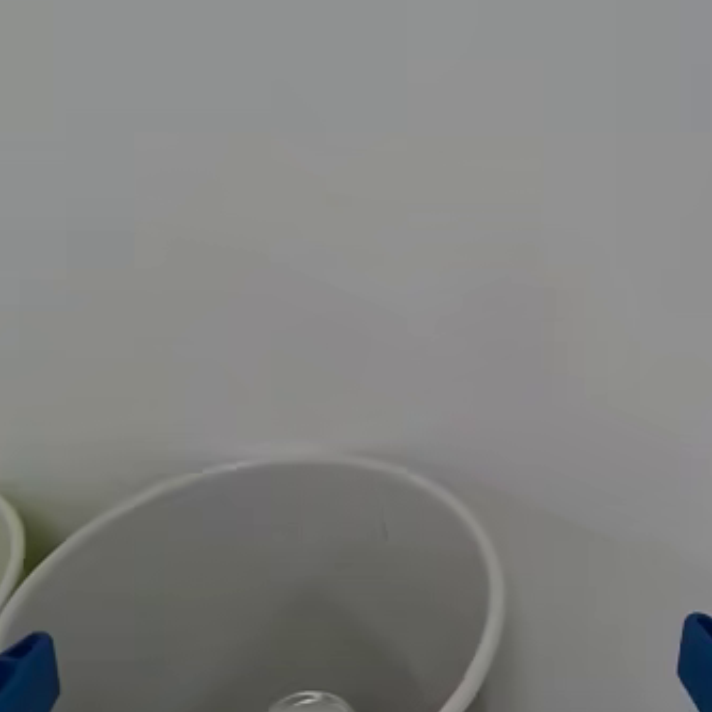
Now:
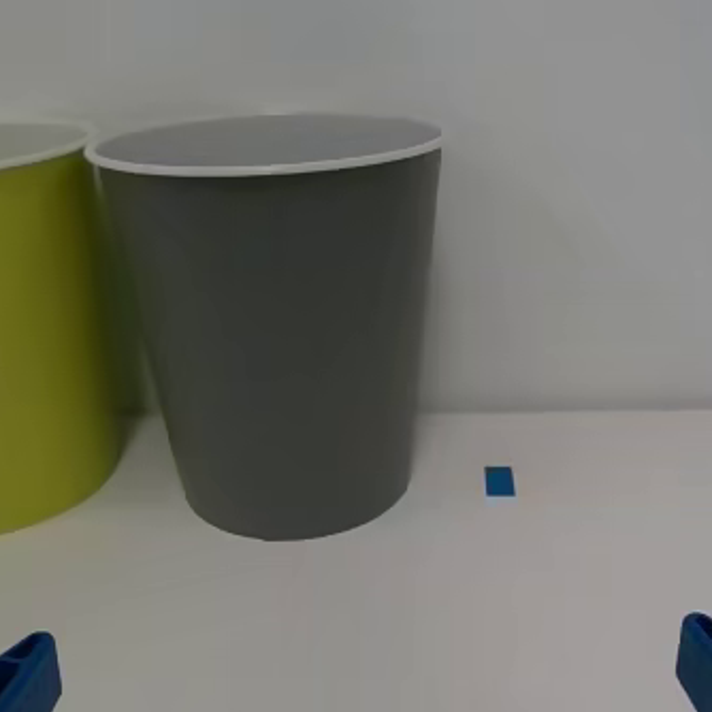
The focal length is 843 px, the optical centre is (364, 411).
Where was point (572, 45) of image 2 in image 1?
[673, 357]
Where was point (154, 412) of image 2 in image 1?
out of view
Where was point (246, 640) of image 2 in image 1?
out of view
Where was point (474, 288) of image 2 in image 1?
[550, 630]
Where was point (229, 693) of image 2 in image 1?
out of view
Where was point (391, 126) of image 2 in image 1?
[417, 495]
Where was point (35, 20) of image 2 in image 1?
out of view
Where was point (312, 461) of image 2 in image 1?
out of view
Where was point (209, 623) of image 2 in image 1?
out of view
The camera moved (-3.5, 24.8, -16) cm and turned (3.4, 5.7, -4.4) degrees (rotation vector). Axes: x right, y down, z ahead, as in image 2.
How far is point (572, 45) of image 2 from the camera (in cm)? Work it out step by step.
In image 1: (673, 357)
Lens distortion: small
Without the rotation = (673, 357) rotated by (-3.4, -5.7, 4.4) degrees = (582, 428)
Disparity in y = 428 - 45 = 383 px
Pixels from centre = 428 - 411 = 17 px
Depth = (focal length · move down - pixels from centre · move ahead) / disparity = (843 · 24.8 - 17 · (-16)) / 383 = (20906.4 - (-272)) / 383 = 21178.4 / 383 = 55.3 cm
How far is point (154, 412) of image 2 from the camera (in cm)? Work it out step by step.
In image 1: out of view, so can't triangulate
Estimated depth ≈ 67.5 cm
